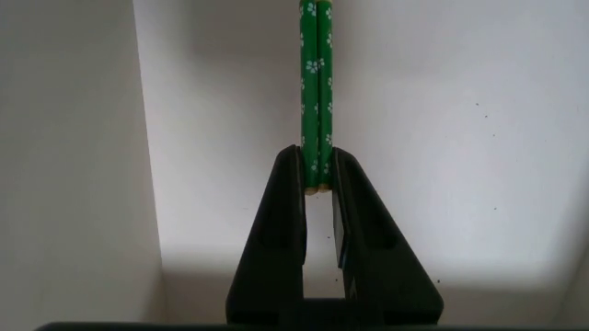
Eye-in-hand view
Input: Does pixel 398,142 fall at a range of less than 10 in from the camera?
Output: yes
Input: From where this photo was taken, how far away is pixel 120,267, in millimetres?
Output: 189
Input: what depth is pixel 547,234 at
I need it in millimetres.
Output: 223
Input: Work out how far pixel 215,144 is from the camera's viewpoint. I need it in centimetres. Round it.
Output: 21
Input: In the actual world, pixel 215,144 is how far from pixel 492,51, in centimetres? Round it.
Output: 19
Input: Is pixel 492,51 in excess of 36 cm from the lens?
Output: no
